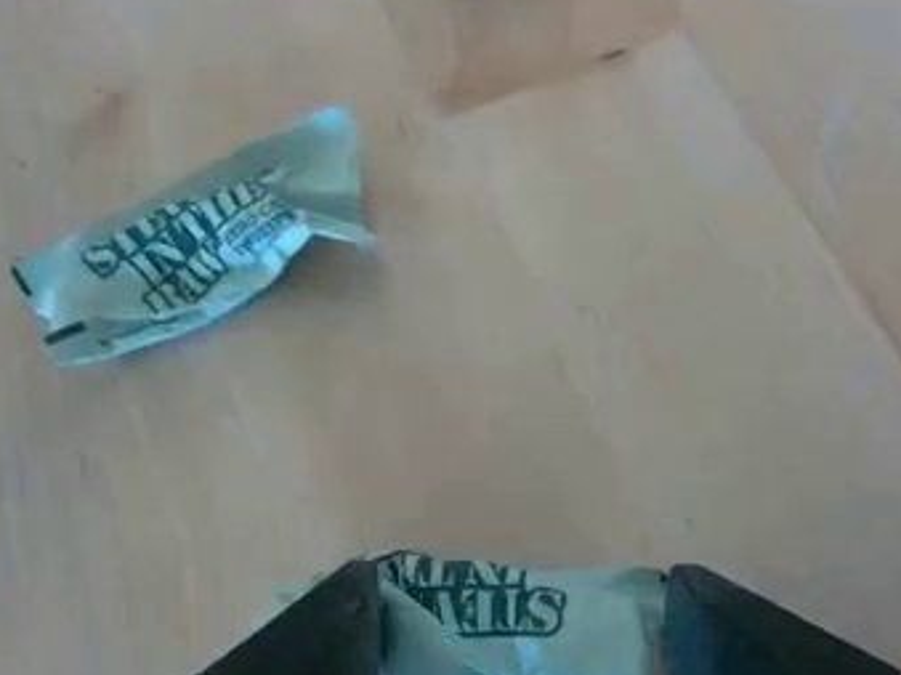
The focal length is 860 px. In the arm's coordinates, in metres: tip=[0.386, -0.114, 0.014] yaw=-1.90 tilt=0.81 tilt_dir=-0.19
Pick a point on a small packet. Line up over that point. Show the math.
Small packet: pixel (179, 259)
Going straight down, the gripper lands at: (528, 602)
Offset right in the image ≈ -0.052 m
Offset up in the image ≈ 0.055 m
Image right, in the arm's axes = (cos(yaw), sin(yaw)) = (cos(-1.90), sin(-1.90)) = (-0.323, -0.946)
Image up, in the arm's axes = (-sin(yaw), cos(yaw)) = (0.946, -0.323)
Move = offset right × image right + offset up × image up = -0.052 × (-0.323, -0.946) + 0.055 × (0.946, -0.323) = (0.069, 0.031) m
New position = tip + move = (0.386, -0.114) + (0.069, 0.031) = (0.455, -0.083) m
Length of the move = √(0.069² + 0.031²) = 0.076 m
Lined up before moving (within 0.02 m)? 0.076 ≥ 0.02, so no
